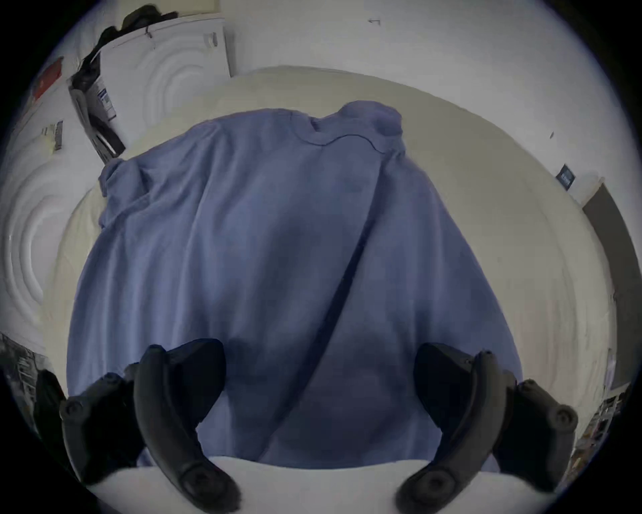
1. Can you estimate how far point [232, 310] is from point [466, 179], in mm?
About 254 millimeters, straight-line.
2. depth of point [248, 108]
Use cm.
About 23.9 centimeters from the camera.
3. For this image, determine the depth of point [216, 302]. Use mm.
It's roughly 97 millimeters from the lens.
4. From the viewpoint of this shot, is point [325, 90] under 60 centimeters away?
Yep.
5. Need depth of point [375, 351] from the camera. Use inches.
It's roughly 3.5 inches from the lens.
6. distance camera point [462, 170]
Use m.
0.171 meters.
